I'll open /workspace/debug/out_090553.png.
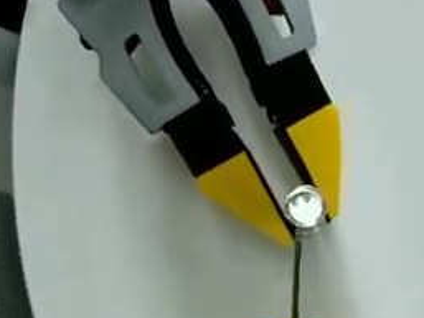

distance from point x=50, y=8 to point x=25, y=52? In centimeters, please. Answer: 4.0 centimeters
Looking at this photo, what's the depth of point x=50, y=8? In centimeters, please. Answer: 25.0 centimeters
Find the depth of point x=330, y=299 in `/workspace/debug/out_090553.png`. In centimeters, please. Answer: 15.2 centimeters
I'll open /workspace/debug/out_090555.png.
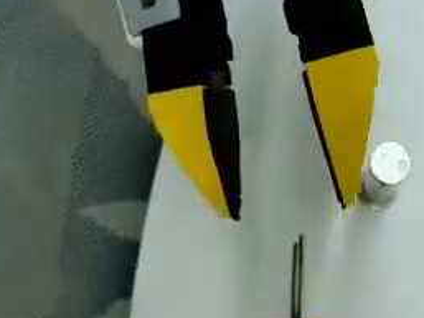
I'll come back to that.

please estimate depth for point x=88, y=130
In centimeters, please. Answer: 26.4 centimeters
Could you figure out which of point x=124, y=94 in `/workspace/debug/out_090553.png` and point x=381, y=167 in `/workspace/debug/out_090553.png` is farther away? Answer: point x=381, y=167 in `/workspace/debug/out_090553.png`
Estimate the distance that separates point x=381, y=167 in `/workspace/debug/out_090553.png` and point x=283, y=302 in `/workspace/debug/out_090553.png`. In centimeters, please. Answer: 8.5 centimeters
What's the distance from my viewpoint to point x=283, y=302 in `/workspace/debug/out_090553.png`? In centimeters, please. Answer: 15.7 centimeters
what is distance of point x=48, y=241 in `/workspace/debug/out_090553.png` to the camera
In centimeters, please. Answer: 19.7 centimeters
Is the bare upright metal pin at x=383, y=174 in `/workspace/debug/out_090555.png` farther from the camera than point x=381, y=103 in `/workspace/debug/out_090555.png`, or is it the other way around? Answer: point x=381, y=103 in `/workspace/debug/out_090555.png`
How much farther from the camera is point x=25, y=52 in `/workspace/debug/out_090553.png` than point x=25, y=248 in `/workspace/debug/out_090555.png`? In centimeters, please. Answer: 3.4 centimeters
